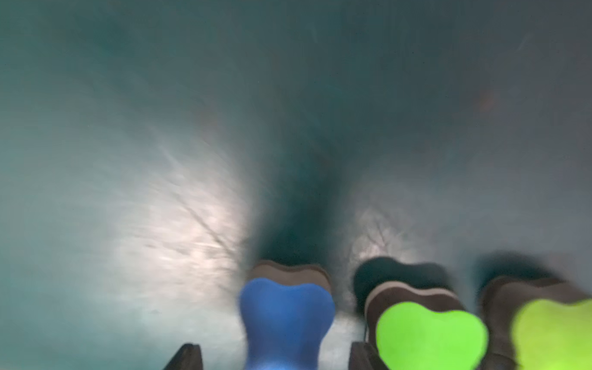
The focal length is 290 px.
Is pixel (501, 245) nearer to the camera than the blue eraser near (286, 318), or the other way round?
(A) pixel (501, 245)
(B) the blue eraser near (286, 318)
(B)

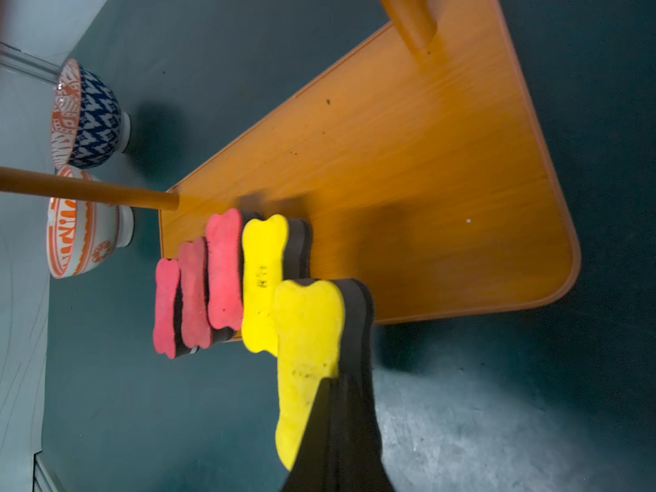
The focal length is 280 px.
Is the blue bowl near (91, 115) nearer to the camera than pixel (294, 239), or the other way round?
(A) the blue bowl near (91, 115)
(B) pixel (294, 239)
(B)

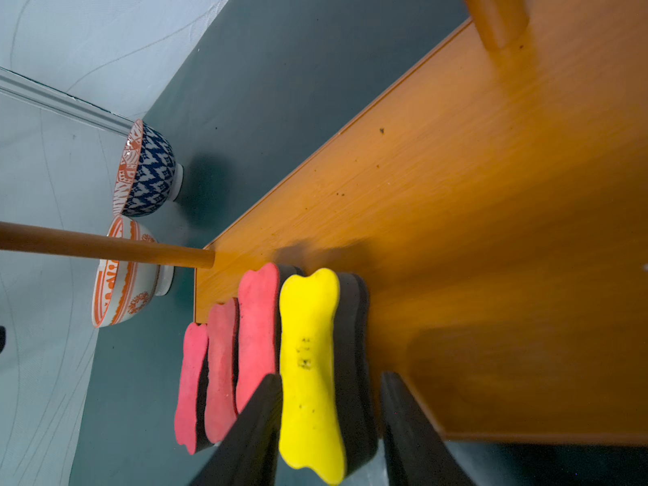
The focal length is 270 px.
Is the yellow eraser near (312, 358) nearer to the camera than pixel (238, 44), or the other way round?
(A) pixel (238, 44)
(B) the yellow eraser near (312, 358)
(B)

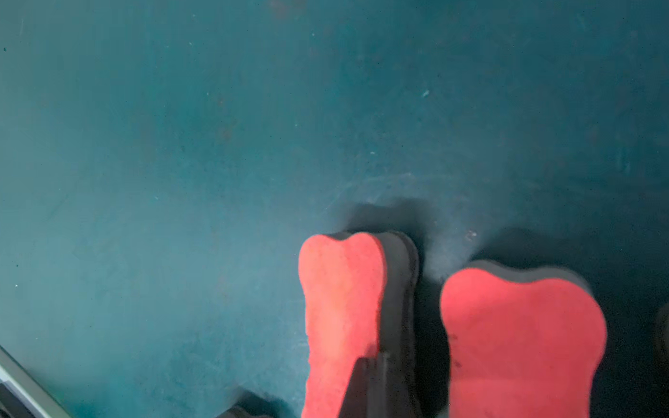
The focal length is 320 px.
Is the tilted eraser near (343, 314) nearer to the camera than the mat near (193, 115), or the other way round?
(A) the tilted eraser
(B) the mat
(A)

